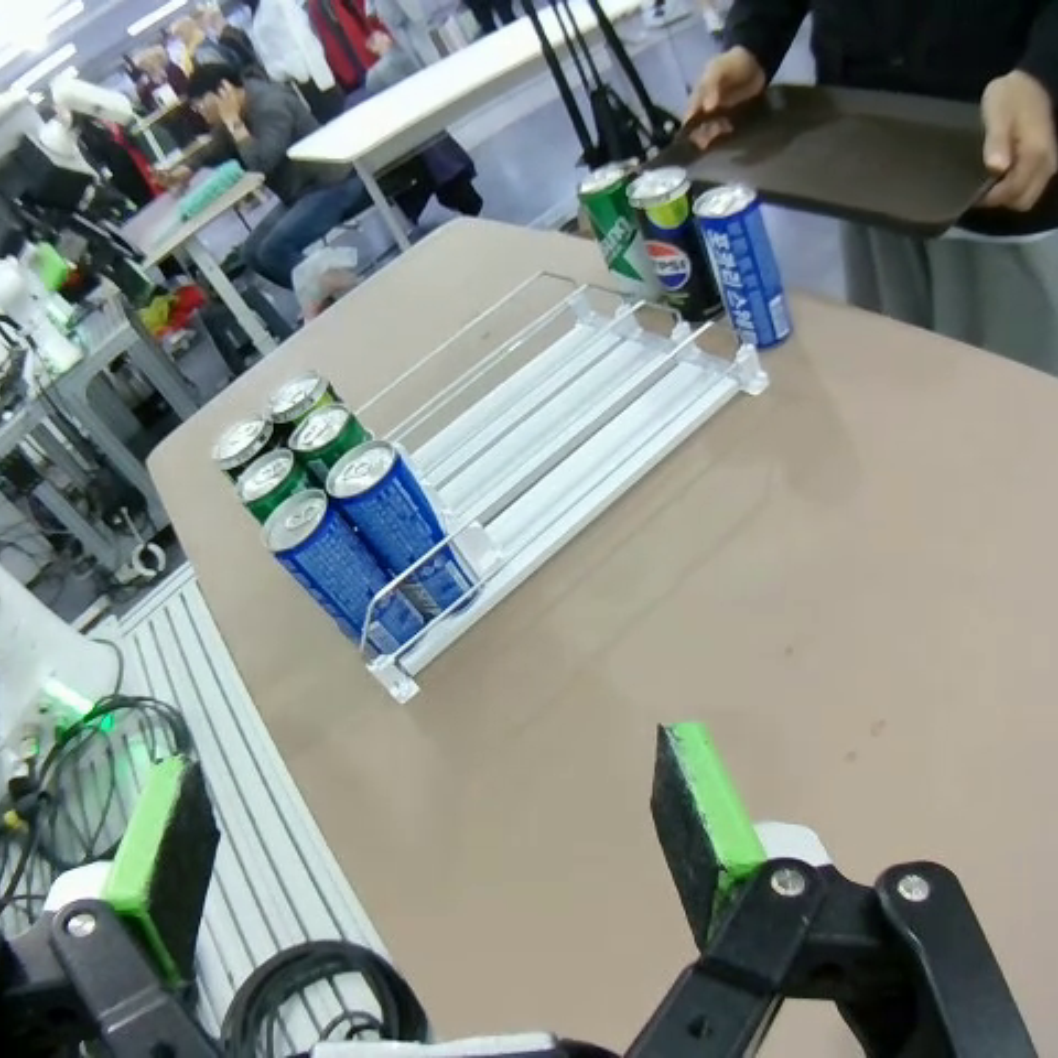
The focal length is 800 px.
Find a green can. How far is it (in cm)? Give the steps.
Location: (327, 430)
Opposite edges: (300, 461), (351, 415)
Size in the image = √((351 - 300)² + (461 - 415)²) = 69 px
Real size ≈ 4.9 cm
Distance = focal length · real size / size in the image = 800 · 4.9 / 69 = 56.8 cm
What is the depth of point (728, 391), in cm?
60.7
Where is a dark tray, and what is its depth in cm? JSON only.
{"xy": [887, 159], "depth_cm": 58.9}
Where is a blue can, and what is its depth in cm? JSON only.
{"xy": [371, 483], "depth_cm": 49.2}
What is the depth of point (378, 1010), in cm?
54.0
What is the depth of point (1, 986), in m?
0.080
